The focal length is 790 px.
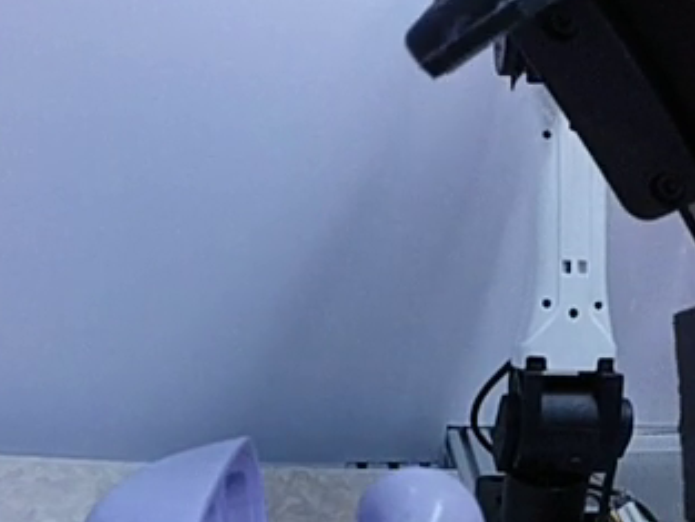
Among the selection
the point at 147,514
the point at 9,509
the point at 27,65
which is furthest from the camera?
the point at 27,65

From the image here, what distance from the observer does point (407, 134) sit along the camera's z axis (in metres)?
0.70

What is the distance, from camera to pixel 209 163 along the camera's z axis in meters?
0.70

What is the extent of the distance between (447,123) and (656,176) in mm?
553

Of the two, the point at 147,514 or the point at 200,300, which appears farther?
the point at 200,300

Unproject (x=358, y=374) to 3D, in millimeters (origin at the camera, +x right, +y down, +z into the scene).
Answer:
(11, 107, 740)

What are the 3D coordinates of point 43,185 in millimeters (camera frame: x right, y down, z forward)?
(-286, -76, 705)

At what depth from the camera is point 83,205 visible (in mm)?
710

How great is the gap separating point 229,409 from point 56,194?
267mm

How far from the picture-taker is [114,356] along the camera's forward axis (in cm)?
73.8

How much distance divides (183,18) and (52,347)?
1.118ft

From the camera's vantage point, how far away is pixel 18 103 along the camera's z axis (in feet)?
2.26

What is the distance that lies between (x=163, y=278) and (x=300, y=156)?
0.563ft

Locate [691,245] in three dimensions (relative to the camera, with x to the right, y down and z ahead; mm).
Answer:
(337, -22, 722)

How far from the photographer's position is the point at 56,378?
74.3 centimetres

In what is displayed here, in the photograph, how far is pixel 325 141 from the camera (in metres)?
0.70

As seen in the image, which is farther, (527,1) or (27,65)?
(27,65)

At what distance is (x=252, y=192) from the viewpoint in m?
0.71

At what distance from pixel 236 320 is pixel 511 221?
0.27m

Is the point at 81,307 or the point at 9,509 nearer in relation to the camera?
the point at 9,509

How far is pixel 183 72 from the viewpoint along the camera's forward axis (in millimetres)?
686

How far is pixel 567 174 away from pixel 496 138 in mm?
225

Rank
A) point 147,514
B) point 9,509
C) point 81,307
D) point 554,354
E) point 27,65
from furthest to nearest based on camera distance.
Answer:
point 81,307
point 27,65
point 9,509
point 554,354
point 147,514
